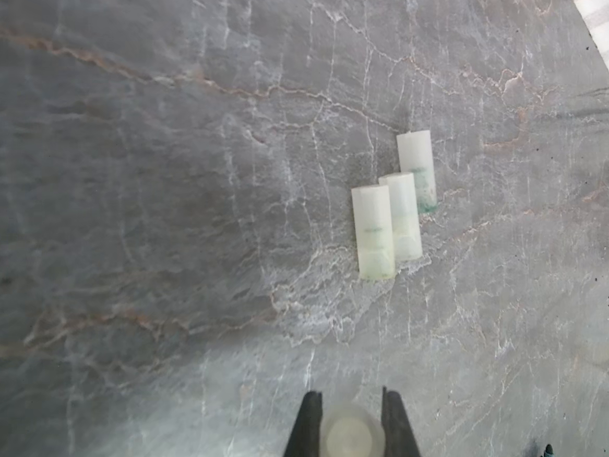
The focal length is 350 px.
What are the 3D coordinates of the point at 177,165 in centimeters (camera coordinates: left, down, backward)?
(3.5, -1.7, -10.5)

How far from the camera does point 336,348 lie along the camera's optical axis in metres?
0.146

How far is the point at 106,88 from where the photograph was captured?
0.094 meters

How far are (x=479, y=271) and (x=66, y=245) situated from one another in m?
0.210

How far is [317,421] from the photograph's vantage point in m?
0.079

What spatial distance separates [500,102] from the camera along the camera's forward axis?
220mm

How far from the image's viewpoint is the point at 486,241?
0.217 meters

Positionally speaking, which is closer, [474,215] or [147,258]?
[147,258]

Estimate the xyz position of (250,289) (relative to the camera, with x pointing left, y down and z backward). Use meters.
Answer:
(0.017, 0.019, -0.121)

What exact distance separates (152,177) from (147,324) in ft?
0.123

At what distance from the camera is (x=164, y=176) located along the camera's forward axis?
0.104 metres

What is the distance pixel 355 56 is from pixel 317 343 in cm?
11.0

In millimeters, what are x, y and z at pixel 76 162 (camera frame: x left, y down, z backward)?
(54, -15, -92)

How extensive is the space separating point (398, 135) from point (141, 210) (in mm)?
112

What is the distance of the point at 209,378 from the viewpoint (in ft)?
0.379

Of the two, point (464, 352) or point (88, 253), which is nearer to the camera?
point (88, 253)

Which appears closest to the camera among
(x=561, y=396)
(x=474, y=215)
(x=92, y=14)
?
(x=92, y=14)

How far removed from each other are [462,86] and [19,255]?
7.99 inches

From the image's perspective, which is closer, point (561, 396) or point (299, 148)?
point (299, 148)

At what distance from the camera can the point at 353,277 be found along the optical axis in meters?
0.149

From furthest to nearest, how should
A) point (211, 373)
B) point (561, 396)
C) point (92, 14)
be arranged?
point (561, 396)
point (211, 373)
point (92, 14)

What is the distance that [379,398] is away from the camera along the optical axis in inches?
6.44

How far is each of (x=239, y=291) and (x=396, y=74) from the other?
0.113m
